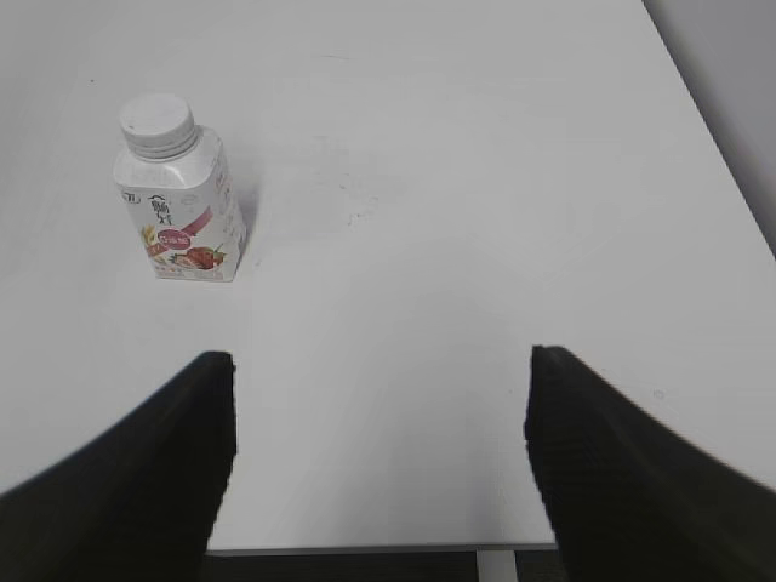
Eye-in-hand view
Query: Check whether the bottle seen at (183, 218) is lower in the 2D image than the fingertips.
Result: no
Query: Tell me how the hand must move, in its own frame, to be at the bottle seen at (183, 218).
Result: left: 118 mm; down: 49 mm; forward: 247 mm
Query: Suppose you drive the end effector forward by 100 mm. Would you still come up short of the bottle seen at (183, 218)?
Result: yes
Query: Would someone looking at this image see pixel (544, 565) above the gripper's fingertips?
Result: no
